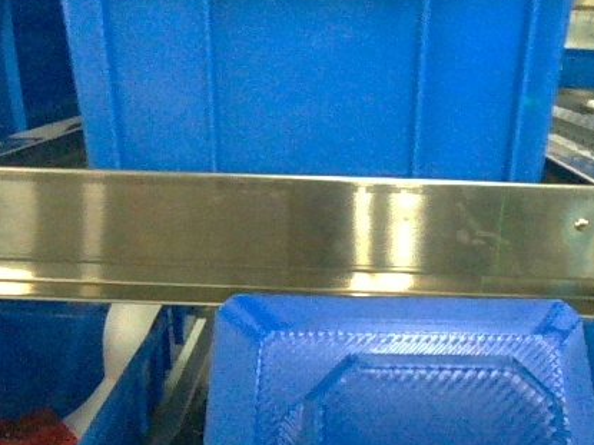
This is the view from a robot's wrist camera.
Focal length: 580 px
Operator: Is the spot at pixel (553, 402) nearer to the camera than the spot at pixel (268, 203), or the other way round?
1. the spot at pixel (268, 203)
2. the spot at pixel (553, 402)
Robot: 2
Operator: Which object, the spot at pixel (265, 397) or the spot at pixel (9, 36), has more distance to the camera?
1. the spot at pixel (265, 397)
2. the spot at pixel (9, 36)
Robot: 2
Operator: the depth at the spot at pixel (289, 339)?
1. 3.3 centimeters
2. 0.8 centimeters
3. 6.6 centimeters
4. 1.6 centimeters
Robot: 3
